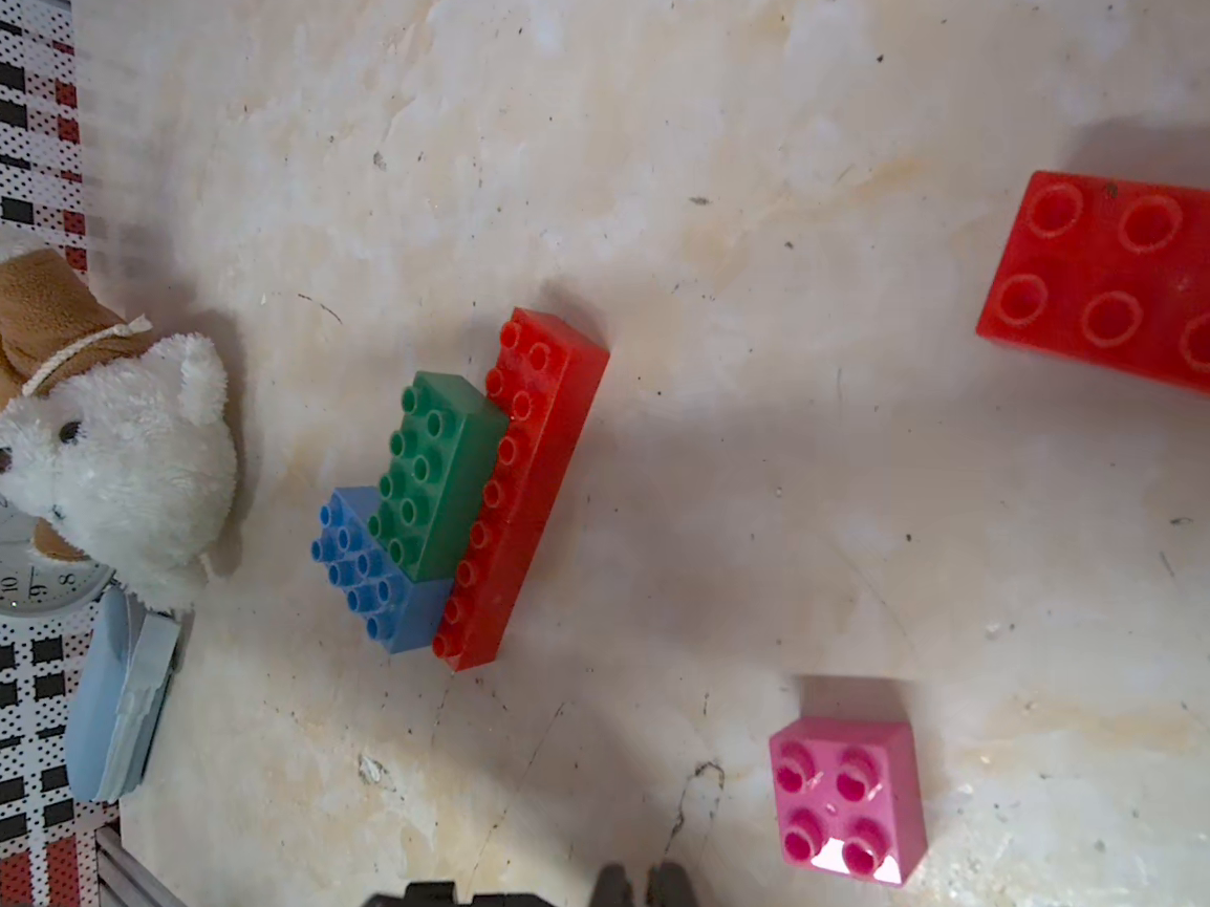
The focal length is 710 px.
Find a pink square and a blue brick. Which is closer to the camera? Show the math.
Pink square: at (848, 790), depth ≈ 17.4 cm
Blue brick: at (401, 606), depth ≈ 26.1 cm
Comparison: 17.4 < 26.1
Closer: pink square
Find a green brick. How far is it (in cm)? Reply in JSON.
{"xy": [450, 431], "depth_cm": 23.5}
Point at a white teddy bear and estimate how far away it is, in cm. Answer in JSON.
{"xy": [101, 405], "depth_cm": 38.5}
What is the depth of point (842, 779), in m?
0.17
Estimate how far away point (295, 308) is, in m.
0.38
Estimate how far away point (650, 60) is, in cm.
22.6
